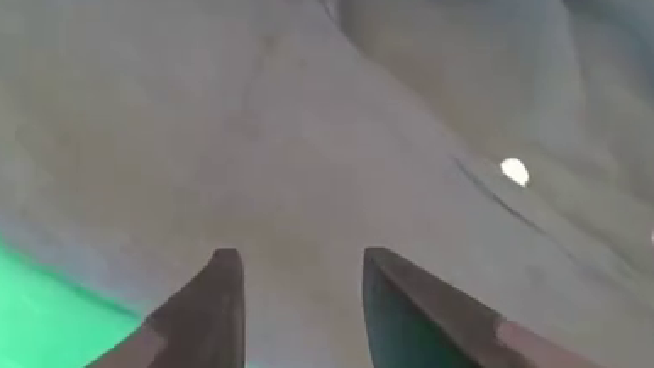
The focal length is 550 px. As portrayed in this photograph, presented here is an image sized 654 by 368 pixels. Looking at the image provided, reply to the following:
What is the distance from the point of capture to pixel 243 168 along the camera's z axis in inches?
8.94

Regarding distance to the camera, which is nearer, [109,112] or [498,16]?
[109,112]

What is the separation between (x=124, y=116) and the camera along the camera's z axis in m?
0.210

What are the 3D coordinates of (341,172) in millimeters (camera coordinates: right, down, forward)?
(5, -5, 248)

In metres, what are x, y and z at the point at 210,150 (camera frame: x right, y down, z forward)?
(-0.048, -0.014, 0.222)

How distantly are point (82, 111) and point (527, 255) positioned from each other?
0.712 ft

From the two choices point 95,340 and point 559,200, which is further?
point 559,200

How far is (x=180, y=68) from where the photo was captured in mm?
222

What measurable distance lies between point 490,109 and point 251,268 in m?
0.151

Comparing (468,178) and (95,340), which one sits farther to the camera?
(468,178)

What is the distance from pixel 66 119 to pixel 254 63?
82 mm

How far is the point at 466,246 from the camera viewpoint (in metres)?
0.269

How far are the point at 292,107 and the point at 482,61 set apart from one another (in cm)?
11.5

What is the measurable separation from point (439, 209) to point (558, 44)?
0.118 m

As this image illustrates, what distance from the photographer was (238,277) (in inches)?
3.63

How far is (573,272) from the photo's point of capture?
0.958 feet

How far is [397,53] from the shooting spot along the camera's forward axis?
27.4cm

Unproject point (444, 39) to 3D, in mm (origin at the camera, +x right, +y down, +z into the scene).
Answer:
(58, -73, 289)

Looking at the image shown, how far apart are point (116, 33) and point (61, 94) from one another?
34 millimetres

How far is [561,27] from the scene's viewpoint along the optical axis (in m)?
0.311

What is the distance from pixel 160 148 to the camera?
0.214m
